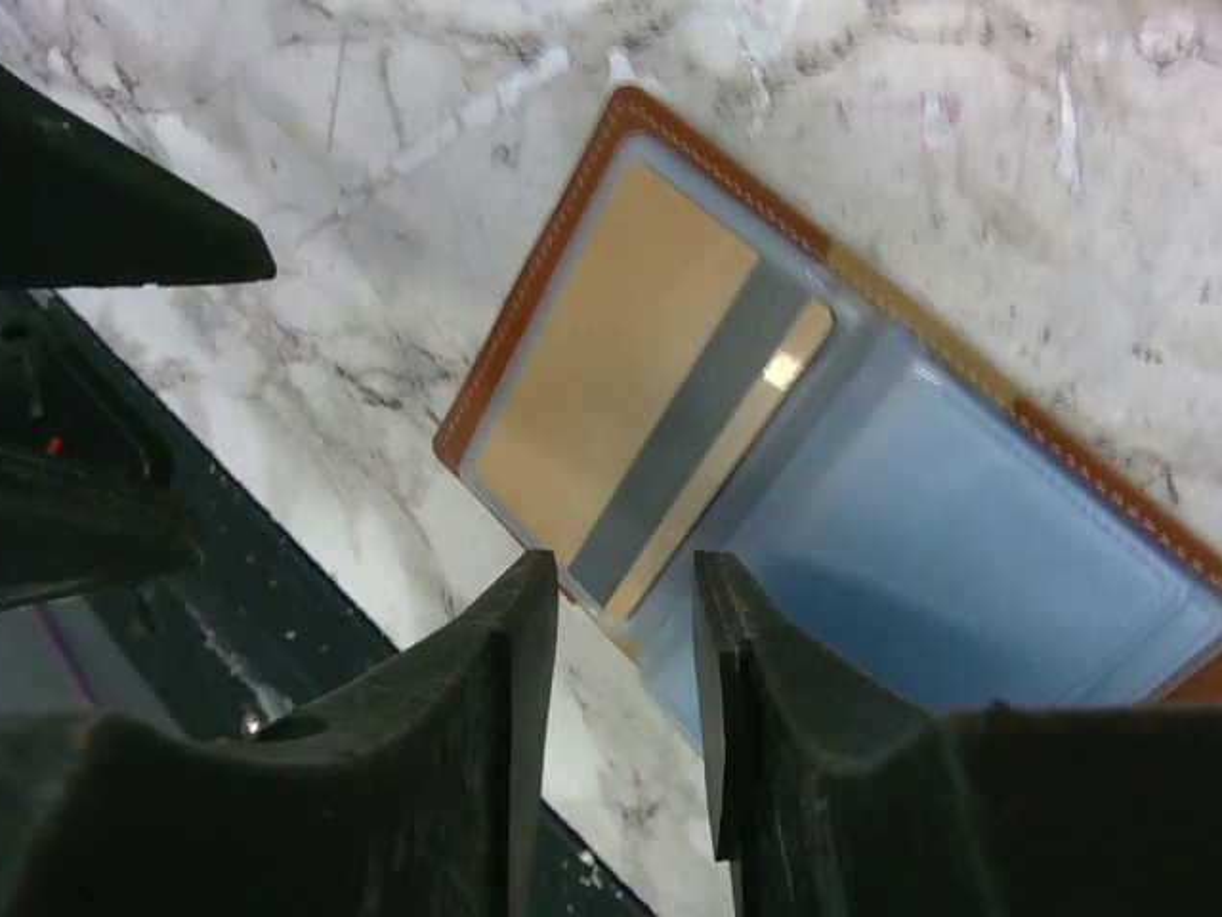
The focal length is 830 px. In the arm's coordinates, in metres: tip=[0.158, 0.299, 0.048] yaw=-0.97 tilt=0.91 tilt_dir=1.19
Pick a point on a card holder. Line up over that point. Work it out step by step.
Card holder: at (722, 400)
Where the gripper would land: (705, 536)
Gap right in the picture ≈ 0.003 m
Gap up in the picture ≈ 0.028 m
Picture right, in the arm's axes = (cos(yaw), sin(yaw)) = (cos(-0.97), sin(-0.97)) = (0.565, -0.825)
Picture up, in the arm's axes = (-sin(yaw), cos(yaw)) = (0.825, 0.565)
Move = gap right × picture right + gap up × picture up = 0.003 × (0.565, -0.825) + 0.028 × (0.825, 0.565) = (0.025, 0.013) m
Target = tip + move = (0.158, 0.299) + (0.025, 0.013) = (0.183, 0.312) m
Distance to move = √(0.025² + 0.013²) = 0.028 m
Lined up to begin with (within 0.02 m)? 0.028 ≥ 0.02, so no
